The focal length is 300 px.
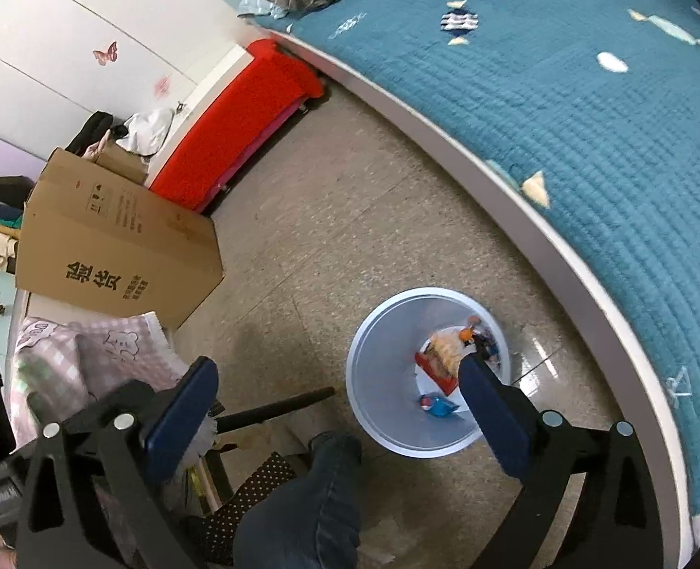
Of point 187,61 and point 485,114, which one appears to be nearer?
point 485,114

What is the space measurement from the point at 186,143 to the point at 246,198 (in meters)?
0.35

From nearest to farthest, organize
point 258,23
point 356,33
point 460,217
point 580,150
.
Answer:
point 580,150 → point 356,33 → point 460,217 → point 258,23

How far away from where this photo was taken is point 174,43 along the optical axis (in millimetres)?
794

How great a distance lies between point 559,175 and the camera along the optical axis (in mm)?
206

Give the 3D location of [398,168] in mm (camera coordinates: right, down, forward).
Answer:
(142, -335, 814)

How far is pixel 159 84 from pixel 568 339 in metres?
1.70

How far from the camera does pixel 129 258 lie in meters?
0.82

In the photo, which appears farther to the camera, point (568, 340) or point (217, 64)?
point (217, 64)

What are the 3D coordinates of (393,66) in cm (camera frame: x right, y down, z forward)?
(6.6, -31.4, 34.9)

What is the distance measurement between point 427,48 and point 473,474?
0.81m

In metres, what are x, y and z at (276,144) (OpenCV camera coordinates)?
(-0.307, -0.593, 1.147)

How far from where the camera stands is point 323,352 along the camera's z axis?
0.79m

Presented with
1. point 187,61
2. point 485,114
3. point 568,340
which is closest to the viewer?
point 485,114

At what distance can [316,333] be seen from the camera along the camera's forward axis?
2.690ft

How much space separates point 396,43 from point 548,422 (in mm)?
512

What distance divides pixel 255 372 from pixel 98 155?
103.2 cm

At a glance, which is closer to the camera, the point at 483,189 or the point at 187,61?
the point at 483,189

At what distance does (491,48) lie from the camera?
0.27m

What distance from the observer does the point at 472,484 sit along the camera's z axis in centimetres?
52.3

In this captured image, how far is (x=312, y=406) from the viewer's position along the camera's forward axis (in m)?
0.77

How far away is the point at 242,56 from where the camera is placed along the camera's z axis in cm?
79.5

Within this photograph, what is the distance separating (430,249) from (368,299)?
20.0cm
